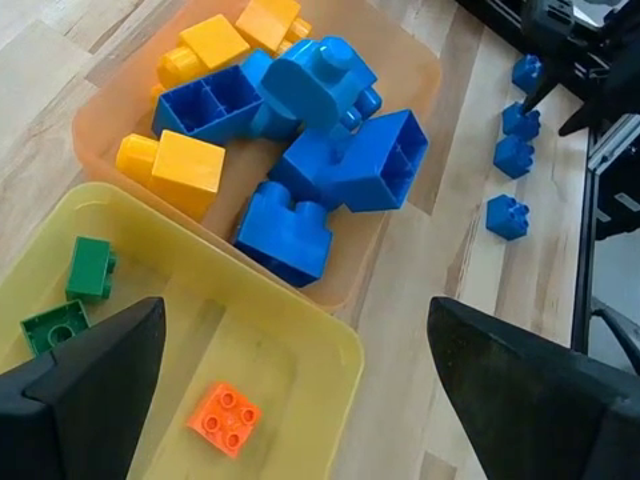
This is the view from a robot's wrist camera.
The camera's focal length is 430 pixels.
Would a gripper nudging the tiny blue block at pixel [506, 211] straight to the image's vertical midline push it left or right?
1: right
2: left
2
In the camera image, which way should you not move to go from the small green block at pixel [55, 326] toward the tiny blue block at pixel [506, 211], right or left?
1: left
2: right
1
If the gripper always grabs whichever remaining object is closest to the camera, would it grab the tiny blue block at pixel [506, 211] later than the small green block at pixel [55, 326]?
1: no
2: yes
2
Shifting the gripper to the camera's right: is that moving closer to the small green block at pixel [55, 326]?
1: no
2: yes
1
